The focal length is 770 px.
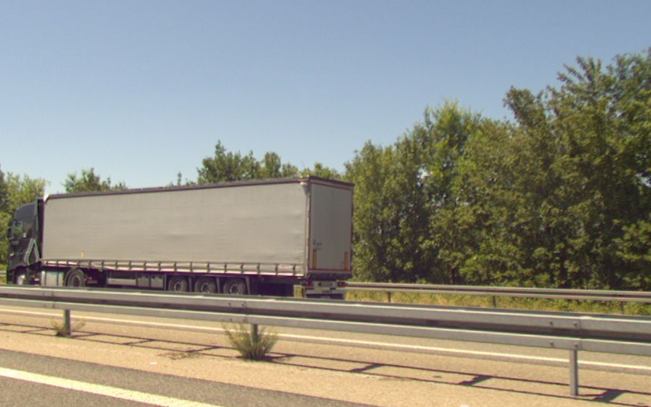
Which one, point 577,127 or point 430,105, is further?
point 430,105

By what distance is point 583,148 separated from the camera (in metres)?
28.4

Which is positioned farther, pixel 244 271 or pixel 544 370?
pixel 244 271

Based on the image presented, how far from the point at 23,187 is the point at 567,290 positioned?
4630cm

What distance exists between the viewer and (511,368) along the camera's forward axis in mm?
9101

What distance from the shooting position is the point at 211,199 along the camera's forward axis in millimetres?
26007

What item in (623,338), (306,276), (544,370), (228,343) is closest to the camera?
(623,338)

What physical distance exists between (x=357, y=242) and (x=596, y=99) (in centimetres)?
1143

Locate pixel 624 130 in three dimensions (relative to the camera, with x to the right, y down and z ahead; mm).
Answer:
(11180, -2671, 31301)

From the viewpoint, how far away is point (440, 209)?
3382cm

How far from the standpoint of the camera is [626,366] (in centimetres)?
968

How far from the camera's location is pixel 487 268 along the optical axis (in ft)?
104

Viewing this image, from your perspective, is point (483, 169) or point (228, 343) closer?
point (228, 343)

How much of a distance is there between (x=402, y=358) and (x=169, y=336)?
13.0 ft

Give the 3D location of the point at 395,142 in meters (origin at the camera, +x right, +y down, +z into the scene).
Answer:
(3.12, -2.69, 36.65)

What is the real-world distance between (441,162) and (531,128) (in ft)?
13.7

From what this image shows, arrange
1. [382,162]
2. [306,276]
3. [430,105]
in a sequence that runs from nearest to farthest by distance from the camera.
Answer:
[306,276] → [382,162] → [430,105]

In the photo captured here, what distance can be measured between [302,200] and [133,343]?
13264 mm

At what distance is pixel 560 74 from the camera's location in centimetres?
2905

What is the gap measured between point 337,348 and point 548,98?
66.5 feet

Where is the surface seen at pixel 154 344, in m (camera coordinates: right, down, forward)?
(-2.44, 1.97, 10.76)

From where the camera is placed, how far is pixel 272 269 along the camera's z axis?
24.3m

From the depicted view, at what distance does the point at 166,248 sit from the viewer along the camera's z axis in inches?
1058
